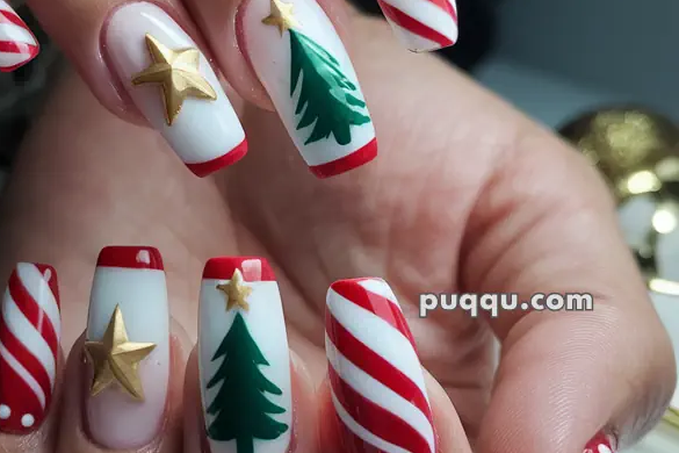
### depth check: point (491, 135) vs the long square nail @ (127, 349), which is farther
point (491, 135)

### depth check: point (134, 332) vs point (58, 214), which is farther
point (58, 214)

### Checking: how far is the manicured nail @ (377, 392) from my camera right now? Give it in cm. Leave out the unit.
16.5

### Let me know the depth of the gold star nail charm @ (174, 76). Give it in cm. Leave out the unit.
16.9

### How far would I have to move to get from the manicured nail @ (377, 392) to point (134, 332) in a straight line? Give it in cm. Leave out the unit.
2.4

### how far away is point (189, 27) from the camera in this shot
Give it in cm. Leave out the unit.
17.4

